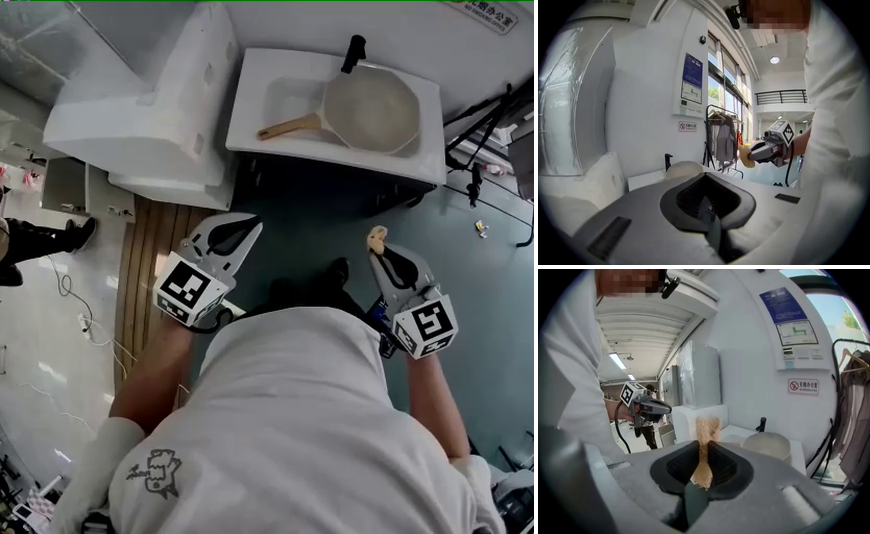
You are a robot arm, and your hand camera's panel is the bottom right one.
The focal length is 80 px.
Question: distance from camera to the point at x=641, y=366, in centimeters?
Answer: 286 cm

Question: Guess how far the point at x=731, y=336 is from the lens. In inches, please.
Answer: 28 in

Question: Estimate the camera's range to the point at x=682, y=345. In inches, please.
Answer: 68 in

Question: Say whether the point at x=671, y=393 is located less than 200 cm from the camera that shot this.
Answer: yep

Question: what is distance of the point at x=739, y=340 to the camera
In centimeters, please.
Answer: 65 cm

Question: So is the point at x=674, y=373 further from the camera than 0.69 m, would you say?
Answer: yep

